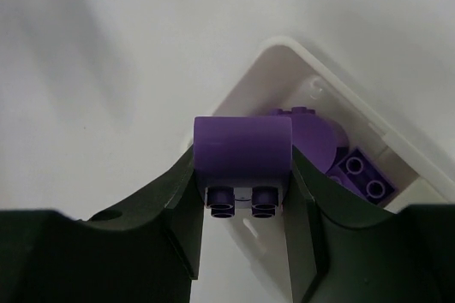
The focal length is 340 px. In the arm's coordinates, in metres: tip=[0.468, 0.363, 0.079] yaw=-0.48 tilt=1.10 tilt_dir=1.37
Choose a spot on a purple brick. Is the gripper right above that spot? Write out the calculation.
Purple brick: at (242, 145)
Going straight down, the gripper lands at: (306, 155)
Gap right in the picture ~ 0.019 m, ignoring height (the point only appears left of the landing spot because of the viewpoint)
Gap up in the picture ~ 0.001 m
Picture right, in the arm's axes = (cos(yaw), sin(yaw)) = (cos(-0.48), sin(-0.48)) = (0.887, -0.462)
Picture up, in the arm's axes = (-sin(yaw), cos(yaw)) = (0.462, 0.887)
Move = gap right * picture right + gap up * picture up = 0.019 * (0.887, -0.462) + 0.001 * (0.462, 0.887) = (0.017, -0.008) m
Goal = tip + move = (0.468, 0.363) + (0.017, -0.008) = (0.485, 0.355) m
Distance to move = sqrt(0.017**2 + (-0.008)**2) = 0.019 m
Lined up (within 0.02 m)? 0.019 < 0.02, so yes
